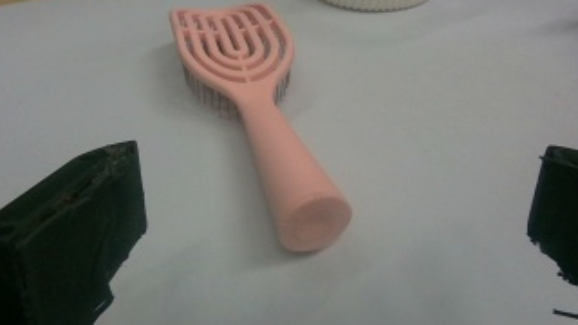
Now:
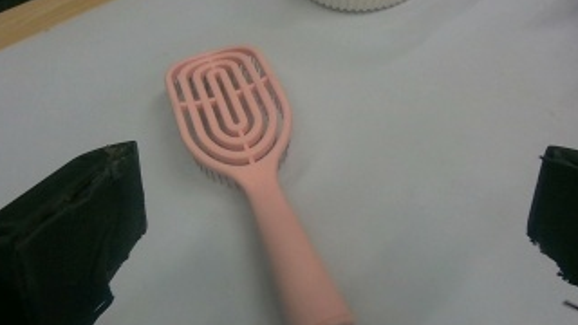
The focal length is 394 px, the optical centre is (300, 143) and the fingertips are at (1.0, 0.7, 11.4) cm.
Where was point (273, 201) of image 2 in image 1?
[267, 111]
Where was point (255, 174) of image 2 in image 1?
[251, 91]
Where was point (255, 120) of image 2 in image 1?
[256, 49]
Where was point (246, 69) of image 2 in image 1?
[253, 16]
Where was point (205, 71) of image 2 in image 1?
[211, 16]
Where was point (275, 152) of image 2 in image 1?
[273, 77]
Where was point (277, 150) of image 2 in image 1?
[275, 75]
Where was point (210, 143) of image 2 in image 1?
[210, 62]
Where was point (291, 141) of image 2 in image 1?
[291, 75]
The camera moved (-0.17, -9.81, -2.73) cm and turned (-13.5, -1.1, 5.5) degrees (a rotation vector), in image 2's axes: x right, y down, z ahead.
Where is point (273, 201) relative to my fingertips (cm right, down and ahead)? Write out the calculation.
In image 1: (267, 111)
Lens distortion: small
Without the rotation = (267, 111) rotated by (13.5, 1.1, -5.5) degrees = (266, 17)
Disparity in y = 17 - 201 = -184 px
Pixels from centre = 17 - 143 = -126 px
Depth = (focal length · move down - pixels from centre · move ahead) / disparity = (394 · (-9.81) - (-126) · (-2.73)) / (-184) = (-3865.14 - 343.98) / (-184) = -4209.12 / (-184) = 22.9 cm
Right of the camera = (x - centre x) · depth / focal length = (273 - 300) · 22.9 / 394 = -1.6 cm
Down from the camera = (y - centre y) · depth / focal length = (201 - 143) · 22.9 / 394 = 3.4 cm
Offset = (right, down, depth) - fingertips = (-1.6, 3.4, 22.9) - (1.0, 0.7, 11.4) = (-2.6, 2.7, 11.5) cm
Between the fingers? no
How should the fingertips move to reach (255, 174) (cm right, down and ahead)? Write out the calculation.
In image 1: (251, 91)
Lens distortion: small
Without the rotation = (251, 91) rotated by (13.5, 1.1, -5.5) degrees = (246, -3)
Disparity in y = -3 - 174 = -177 px
Pixels from centre = -3 - 143 = -146 px
Depth = (focal length · move down - pixels from centre · move ahead) / disparity = (394 · (-9.81) - (-146) · (-2.73)) / (-177) = (-3865.14 - 398.58) / (-177) = -4263.72 / (-177) = 24.1 cm
Right of the camera = (x - centre x) · depth / focal length = (255 - 300) · 24.1 / 394 = -2.8 cm
Down from the camera = (y - centre y) · depth / focal length = (174 - 143) · 24.1 / 394 = 1.9 cm
Offset = (right, down, depth) - fingertips = (-2.8, 1.9, 24.1) - (1.0, 0.7, 11.4) = (-3.8, 1.2, 12.7) cm
Between the fingers? no
